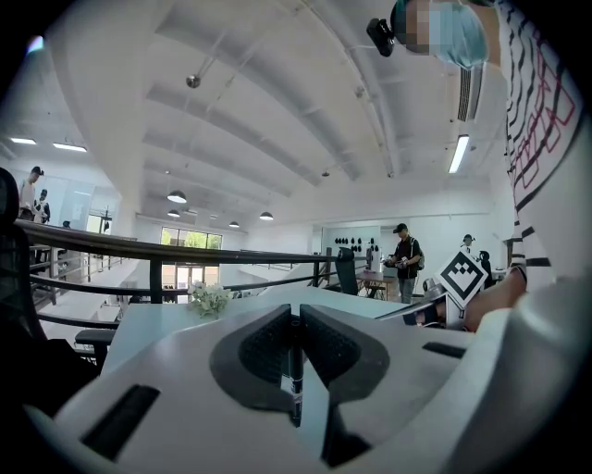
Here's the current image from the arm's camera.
> Give me the depth of point (334, 168). Round it.
4.4 m
> What's the range from the camera to point (339, 269)? Round it.
1.6 m
> Report the depth value at point (400, 164). Round it.
3.2 m
> If I'm looking through this camera, how far away is point (385, 226)? Round it.
5.5 m
> What distance is point (389, 168) from the camera at? Round it.
3.4 m
> Give me the range from the camera to point (261, 110). Round it.
2.3 m
> Estimate the true distance between point (339, 269) and point (385, 226). Round it.
5.2 m
> Say the depth of point (242, 118). Round it.
2.5 m
